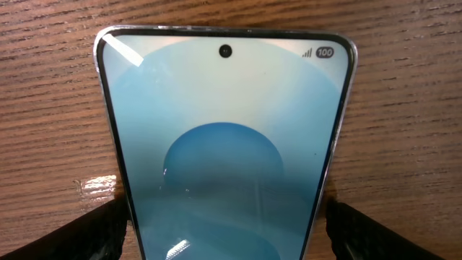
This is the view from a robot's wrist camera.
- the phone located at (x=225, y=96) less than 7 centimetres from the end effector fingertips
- Yes.
